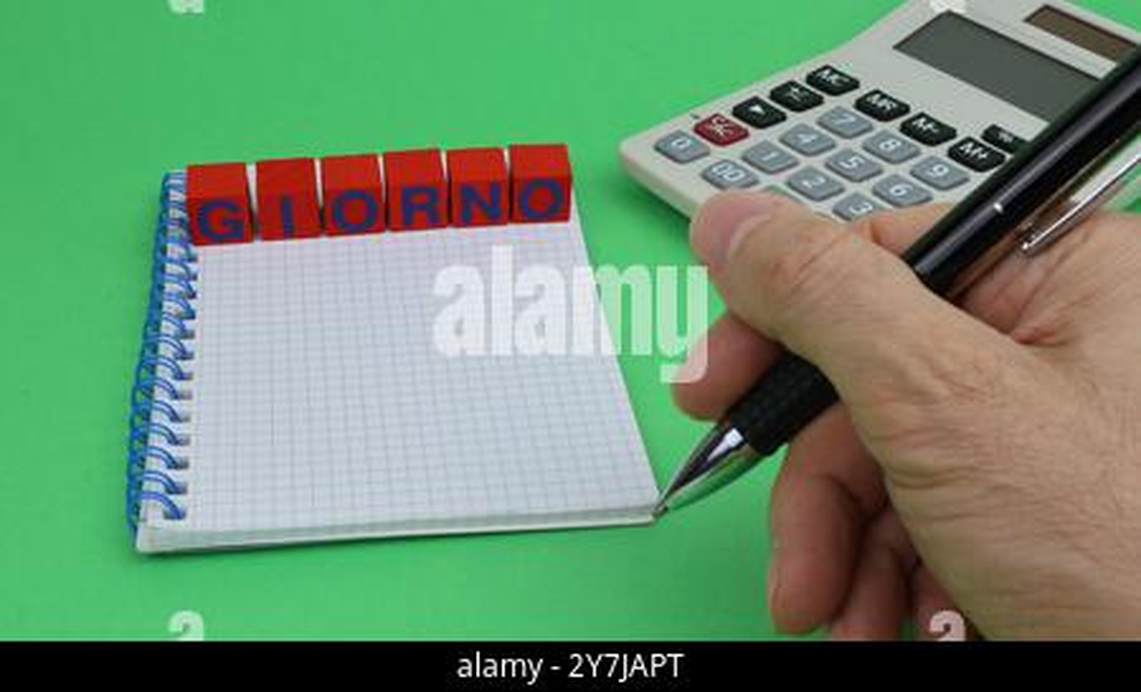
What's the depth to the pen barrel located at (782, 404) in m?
Approximately 0.451 m.
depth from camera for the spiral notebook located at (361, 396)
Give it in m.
Approximately 0.512 m.
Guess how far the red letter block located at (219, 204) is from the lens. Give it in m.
Approximately 0.553 m.
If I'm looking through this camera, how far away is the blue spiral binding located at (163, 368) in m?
Approximately 0.514 m.
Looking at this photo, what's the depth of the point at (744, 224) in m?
Approximately 0.445 m.
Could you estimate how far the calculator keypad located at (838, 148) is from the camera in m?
Approximately 0.581 m.
